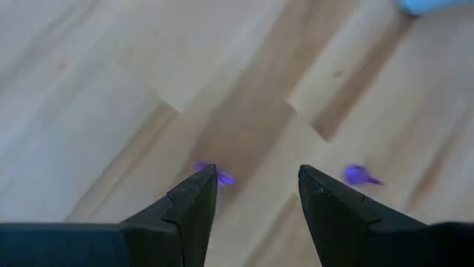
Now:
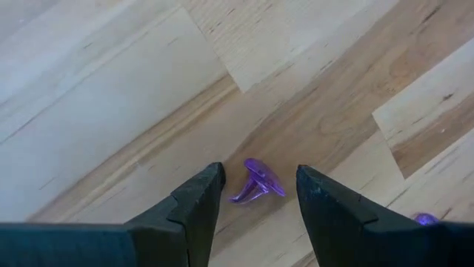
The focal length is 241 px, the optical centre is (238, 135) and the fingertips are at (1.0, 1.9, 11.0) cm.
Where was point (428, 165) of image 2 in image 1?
[341, 128]
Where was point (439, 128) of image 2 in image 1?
[340, 99]
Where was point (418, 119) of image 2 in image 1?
[321, 96]
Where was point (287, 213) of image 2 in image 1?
[246, 198]
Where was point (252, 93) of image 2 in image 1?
[188, 111]
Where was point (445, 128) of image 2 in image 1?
[344, 98]
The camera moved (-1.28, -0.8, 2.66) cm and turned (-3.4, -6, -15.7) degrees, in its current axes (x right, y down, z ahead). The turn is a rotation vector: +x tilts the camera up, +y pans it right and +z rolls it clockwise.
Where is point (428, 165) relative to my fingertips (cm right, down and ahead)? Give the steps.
Same point in image 1: (341, 128)
Lens distortion: small
With the camera's turn undone = (341, 128) rotated by (3.4, 6, 15.7) degrees = (372, 146)
Parallax in x = 372 - 428 = -56 px
Pixels from centre = 372 - 238 = 134 px
Depth = (focal length * move right - pixels from centre * move ahead) / parallax = (241 * (-1.28) - 134 * 2.66) / (-56) = (-308.48 - 356.44) / (-56) = -664.92 / (-56) = 11.9 cm
Right of the camera = (x - centre x) * depth / focal length = (428 - 238) * 11.9 / 241 = 9.4 cm
Down from the camera = (y - centre y) * depth / focal length = (165 - 135) * 11.9 / 241 = 1.5 cm
From the fingertips = (right, down, depth) - fingertips = (9.4, 1.5, 11.9) - (1.0, 1.9, 11.0) = (8.4, -0.4, 0.9) cm
If I closed now, would that point be between the fingertips? no
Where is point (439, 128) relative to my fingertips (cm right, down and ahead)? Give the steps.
Same point in image 1: (340, 99)
Lens distortion: small
With the camera's turn undone = (340, 99) rotated by (3.4, 6, 15.7) degrees = (380, 117)
Parallax in x = 380 - 439 = -59 px
Pixels from centre = 380 - 238 = 142 px
Depth = (focal length * move right - pixels from centre * move ahead) / parallax = (241 * (-1.28) - 142 * 2.66) / (-59) = (-308.48 - 377.72) / (-59) = -686.2 / (-59) = 11.6 cm
Right of the camera = (x - centre x) * depth / focal length = (439 - 238) * 11.6 / 241 = 9.7 cm
Down from the camera = (y - centre y) * depth / focal length = (128 - 135) * 11.6 / 241 = -0.3 cm
From the fingertips = (right, down, depth) - fingertips = (9.7, -0.3, 11.6) - (1.0, 1.9, 11.0) = (8.7, -2.2, 0.6) cm
If I closed now, would that point be between the fingertips? no
